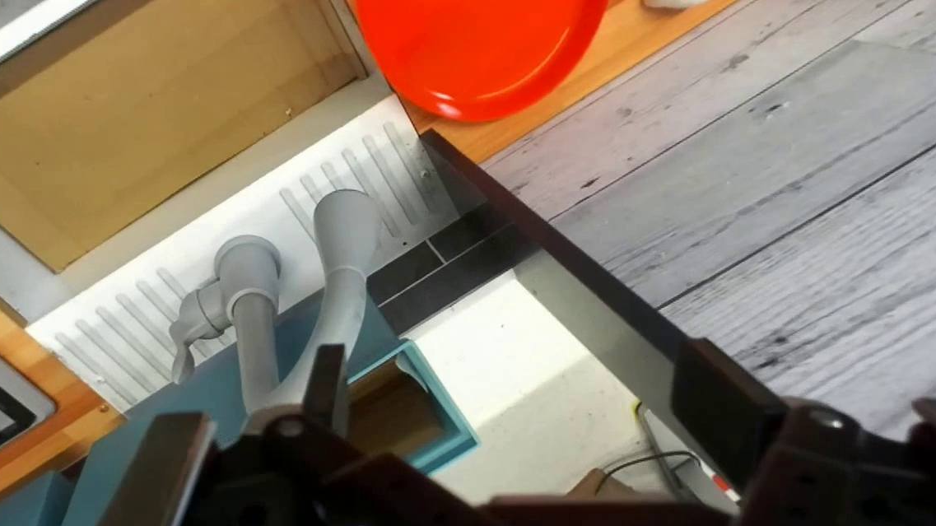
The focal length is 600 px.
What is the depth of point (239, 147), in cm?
51.7
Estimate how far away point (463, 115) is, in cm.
42.8
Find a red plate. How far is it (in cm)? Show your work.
Location: (474, 56)
Edges: (376, 60), (579, 60)
Size in pixels = 579 - 376 = 203 px
Actual size ≈ 14.5 cm
Distance = focal length · actual size / size in pixels = 600 · 14.5 / 203 = 42.9 cm
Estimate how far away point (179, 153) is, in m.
0.505
